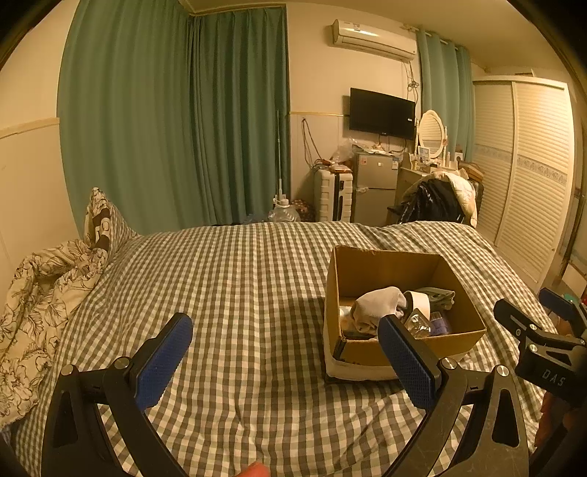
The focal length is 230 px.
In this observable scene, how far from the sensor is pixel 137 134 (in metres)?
0.949

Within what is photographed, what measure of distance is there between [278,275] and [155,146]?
1.297 metres

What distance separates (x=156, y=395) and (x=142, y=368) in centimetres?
1.4

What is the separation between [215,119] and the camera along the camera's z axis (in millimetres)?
1832

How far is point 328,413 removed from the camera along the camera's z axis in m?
0.219

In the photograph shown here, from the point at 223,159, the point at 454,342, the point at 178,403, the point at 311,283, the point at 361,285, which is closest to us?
the point at 454,342

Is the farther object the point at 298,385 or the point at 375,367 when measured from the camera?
the point at 298,385

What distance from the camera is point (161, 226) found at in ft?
4.312

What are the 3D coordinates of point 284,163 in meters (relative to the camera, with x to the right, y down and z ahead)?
(-0.003, -0.854, 2.087)

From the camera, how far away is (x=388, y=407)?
0.196 metres

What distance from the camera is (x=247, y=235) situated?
2.002ft

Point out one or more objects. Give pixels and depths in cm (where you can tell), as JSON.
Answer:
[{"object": "patterned pillow", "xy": [100, 219], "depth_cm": 44.0}, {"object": "floral quilt", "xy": [40, 293]}]

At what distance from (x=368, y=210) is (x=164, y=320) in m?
1.857

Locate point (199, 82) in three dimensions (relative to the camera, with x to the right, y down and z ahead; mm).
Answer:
(-818, -1617, 1602)

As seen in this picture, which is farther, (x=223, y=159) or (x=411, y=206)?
(x=223, y=159)

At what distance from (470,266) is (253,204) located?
2027 millimetres

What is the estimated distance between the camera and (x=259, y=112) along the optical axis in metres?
1.862

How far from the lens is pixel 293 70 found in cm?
162.9
